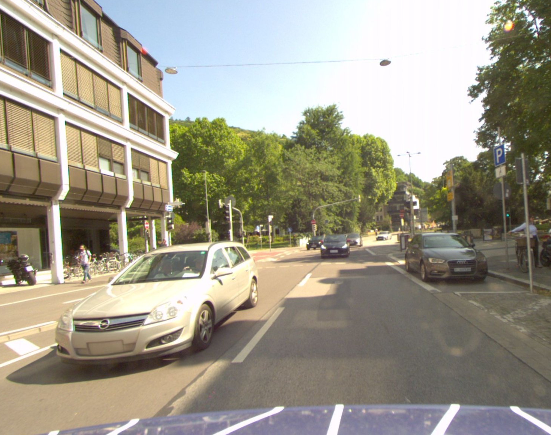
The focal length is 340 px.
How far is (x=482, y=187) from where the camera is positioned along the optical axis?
135ft

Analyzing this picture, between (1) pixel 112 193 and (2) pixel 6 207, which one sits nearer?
(2) pixel 6 207

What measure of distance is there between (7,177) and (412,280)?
14963 mm

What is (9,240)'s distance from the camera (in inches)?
761

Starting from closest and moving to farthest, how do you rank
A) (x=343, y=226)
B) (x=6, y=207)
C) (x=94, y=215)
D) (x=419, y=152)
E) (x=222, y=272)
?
1. (x=222, y=272)
2. (x=6, y=207)
3. (x=94, y=215)
4. (x=419, y=152)
5. (x=343, y=226)

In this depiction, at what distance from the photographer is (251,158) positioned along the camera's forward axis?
7734 centimetres

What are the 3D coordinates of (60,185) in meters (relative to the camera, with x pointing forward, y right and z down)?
(16.99, -8.95, -1.29)

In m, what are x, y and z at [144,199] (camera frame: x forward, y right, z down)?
(23.03, -7.63, -1.03)

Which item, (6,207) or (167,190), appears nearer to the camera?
(6,207)

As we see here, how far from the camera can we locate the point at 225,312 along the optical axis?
5.75 meters

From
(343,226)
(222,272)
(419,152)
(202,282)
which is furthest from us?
(343,226)

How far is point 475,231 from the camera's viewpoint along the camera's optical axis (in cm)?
3622

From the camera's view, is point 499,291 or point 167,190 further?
point 167,190

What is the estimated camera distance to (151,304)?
16.6 ft

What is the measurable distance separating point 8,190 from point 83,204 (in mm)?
3931

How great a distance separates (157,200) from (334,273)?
15072 millimetres

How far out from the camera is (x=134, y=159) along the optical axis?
22.7m

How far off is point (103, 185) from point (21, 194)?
14.2 ft

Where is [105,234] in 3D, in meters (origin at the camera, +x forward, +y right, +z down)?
(24.82, -10.60, 1.20)

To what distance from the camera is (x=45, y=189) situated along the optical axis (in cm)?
1628

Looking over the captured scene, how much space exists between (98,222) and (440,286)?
21.3m

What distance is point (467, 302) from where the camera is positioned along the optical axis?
6.70m

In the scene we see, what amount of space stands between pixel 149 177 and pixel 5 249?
8111 millimetres
